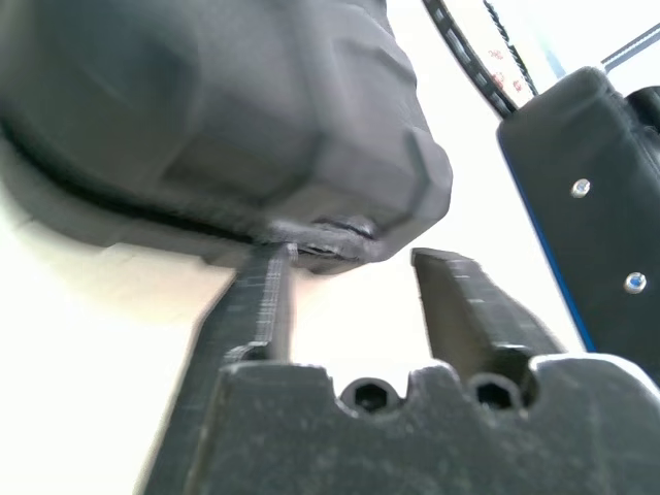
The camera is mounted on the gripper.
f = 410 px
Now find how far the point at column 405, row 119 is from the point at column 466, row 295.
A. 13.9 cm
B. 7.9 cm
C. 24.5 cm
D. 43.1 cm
B. 7.9 cm
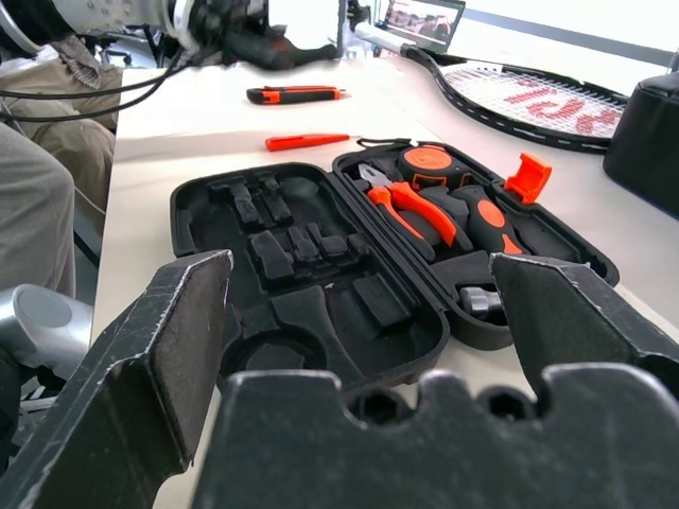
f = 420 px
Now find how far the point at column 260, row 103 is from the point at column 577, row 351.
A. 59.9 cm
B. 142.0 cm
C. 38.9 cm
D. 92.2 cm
A. 59.9 cm
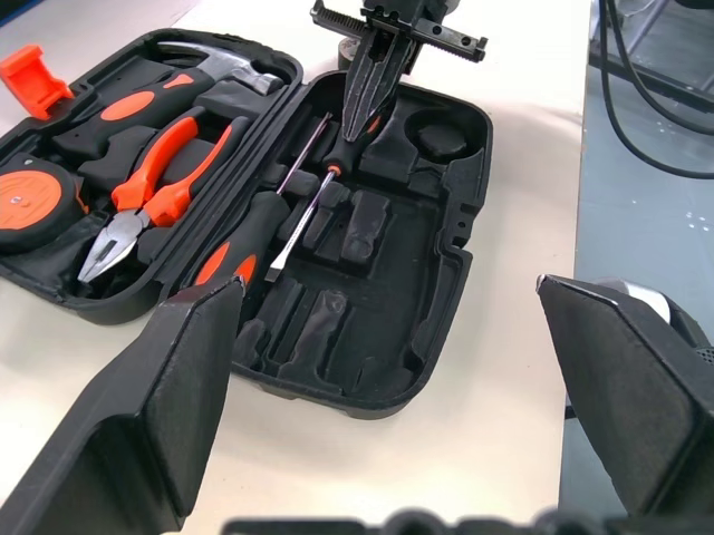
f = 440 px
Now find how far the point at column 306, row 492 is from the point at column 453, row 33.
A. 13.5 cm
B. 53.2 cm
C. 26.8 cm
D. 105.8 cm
C. 26.8 cm
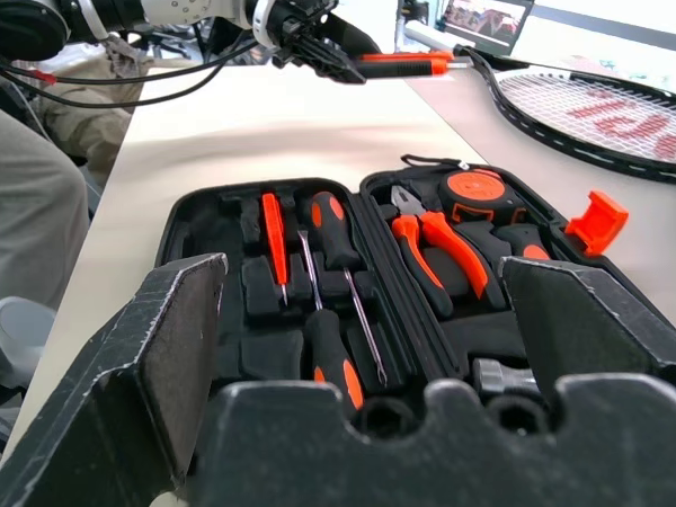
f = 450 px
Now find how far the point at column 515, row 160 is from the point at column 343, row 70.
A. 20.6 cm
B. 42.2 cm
A. 20.6 cm
